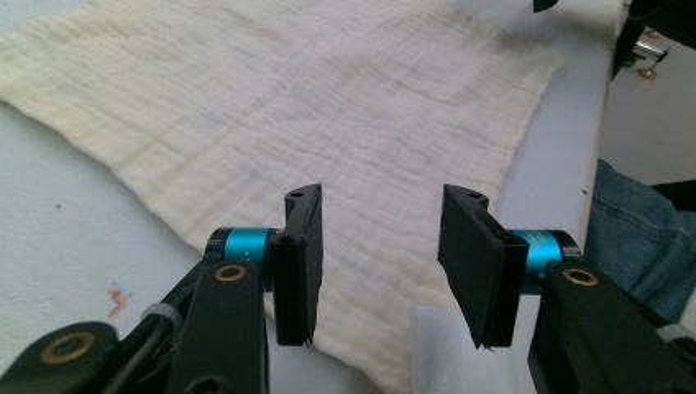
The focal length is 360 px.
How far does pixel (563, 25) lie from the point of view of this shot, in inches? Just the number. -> 13.1
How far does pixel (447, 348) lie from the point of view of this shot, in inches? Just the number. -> 5.2
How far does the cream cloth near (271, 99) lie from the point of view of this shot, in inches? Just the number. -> 8.2
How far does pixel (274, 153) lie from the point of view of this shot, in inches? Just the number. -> 7.1
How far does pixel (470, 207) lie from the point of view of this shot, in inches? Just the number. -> 3.6
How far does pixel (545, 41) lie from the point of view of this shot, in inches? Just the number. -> 12.0
